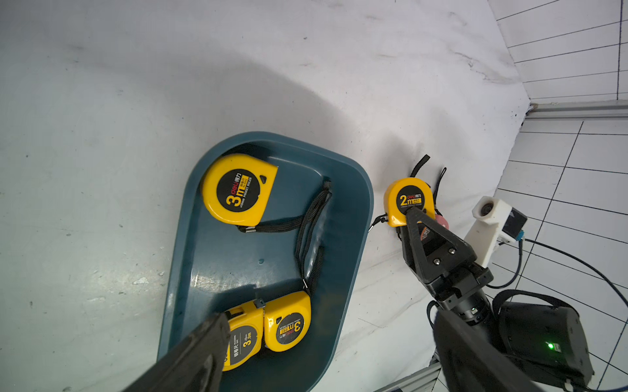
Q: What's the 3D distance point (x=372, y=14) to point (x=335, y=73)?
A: My estimate is 0.077m.
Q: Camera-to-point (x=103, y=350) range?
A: I'd say 0.182m.
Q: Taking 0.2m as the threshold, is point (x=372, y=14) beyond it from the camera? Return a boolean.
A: true
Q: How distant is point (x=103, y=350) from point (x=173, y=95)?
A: 0.204m or so.
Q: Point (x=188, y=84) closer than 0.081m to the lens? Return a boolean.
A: false
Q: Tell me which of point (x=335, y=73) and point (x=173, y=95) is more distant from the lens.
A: Farther: point (x=335, y=73)
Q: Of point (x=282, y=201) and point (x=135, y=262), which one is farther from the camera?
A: Point (x=282, y=201) is the more distant one.
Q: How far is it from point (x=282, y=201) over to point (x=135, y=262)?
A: roughly 0.133m
